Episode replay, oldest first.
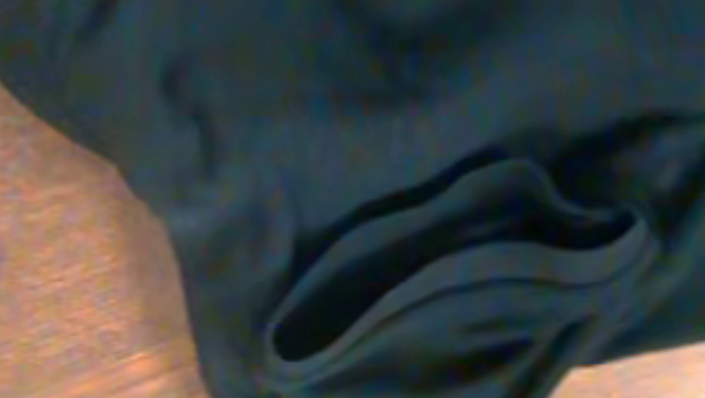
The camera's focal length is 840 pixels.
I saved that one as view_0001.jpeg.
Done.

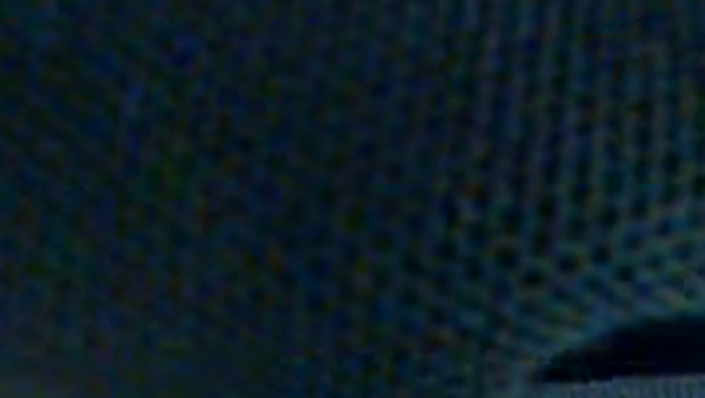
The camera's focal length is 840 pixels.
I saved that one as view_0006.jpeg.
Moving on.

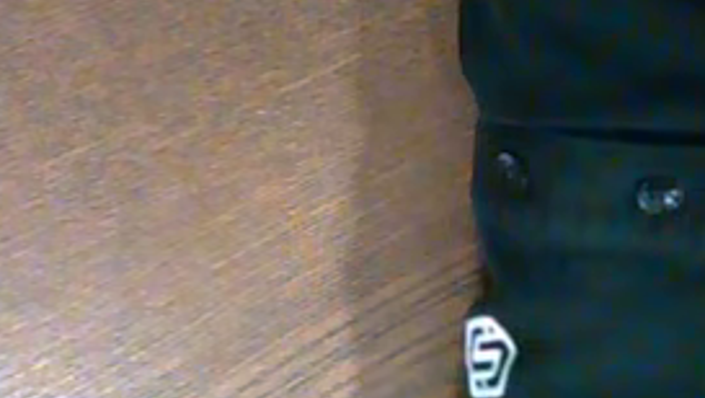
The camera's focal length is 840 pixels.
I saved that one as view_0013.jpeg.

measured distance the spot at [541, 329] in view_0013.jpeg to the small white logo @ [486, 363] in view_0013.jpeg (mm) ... 19
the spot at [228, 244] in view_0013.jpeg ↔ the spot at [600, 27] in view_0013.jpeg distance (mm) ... 120
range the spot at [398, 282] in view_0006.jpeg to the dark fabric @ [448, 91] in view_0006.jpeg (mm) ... 15
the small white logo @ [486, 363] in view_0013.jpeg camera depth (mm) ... 226
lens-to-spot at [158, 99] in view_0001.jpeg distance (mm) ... 255
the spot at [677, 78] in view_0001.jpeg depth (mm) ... 287
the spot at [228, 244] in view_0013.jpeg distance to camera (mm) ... 247
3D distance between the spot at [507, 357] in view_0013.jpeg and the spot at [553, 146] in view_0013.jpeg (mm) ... 59
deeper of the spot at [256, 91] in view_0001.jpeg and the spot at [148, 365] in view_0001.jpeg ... spot at [148, 365] in view_0001.jpeg
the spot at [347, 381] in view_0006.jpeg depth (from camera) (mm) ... 67
